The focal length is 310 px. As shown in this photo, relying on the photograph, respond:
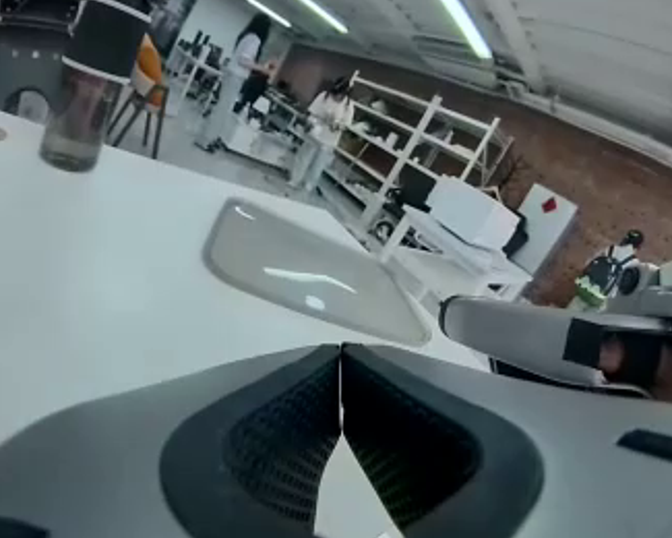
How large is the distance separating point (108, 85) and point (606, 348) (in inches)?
19.86

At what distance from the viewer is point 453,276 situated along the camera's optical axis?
5.496ft

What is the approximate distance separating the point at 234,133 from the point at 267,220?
3311 mm

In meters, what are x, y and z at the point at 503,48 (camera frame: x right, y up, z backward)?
(2.103, 2.589, -2.913)

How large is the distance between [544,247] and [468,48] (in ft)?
9.178

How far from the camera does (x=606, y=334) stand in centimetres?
11.7

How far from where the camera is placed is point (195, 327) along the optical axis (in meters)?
0.283

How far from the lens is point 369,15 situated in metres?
4.000

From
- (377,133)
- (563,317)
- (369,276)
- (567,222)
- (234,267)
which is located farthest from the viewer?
(377,133)

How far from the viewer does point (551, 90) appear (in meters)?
3.131

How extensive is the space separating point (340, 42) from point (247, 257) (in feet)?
20.944

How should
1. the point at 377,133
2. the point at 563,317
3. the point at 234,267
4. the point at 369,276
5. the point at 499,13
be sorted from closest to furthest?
the point at 563,317, the point at 234,267, the point at 369,276, the point at 499,13, the point at 377,133

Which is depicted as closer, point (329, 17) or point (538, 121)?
point (538, 121)

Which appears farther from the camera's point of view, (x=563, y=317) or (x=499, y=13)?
(x=499, y=13)

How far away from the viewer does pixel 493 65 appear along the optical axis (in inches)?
127.03

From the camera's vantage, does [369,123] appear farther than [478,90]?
Yes

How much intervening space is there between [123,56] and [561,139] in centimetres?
433.3

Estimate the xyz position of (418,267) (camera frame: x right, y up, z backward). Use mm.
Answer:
(418, -3, -1581)

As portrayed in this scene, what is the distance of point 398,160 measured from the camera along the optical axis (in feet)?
13.868

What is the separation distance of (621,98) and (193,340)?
4.252m

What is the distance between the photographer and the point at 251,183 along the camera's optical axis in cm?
305.1

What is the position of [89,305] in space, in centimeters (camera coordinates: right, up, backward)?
(-20.2, -4.0, -22.9)

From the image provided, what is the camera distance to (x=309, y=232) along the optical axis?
61.5 cm
